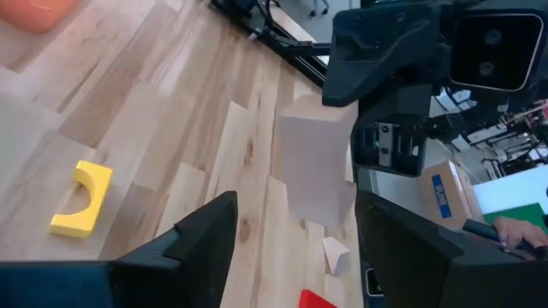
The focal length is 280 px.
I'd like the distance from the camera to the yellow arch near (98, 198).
Roughly 24.6 cm from the viewpoint.
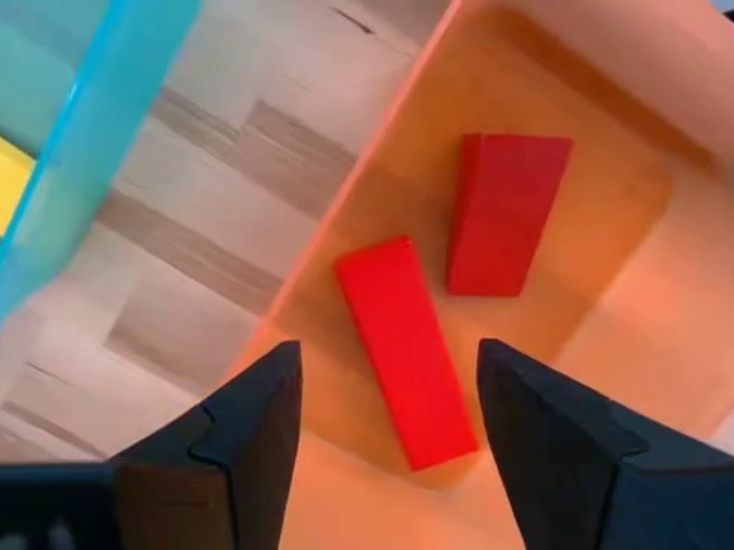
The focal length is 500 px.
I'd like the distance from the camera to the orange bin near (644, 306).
Roughly 20.6 cm from the viewpoint.
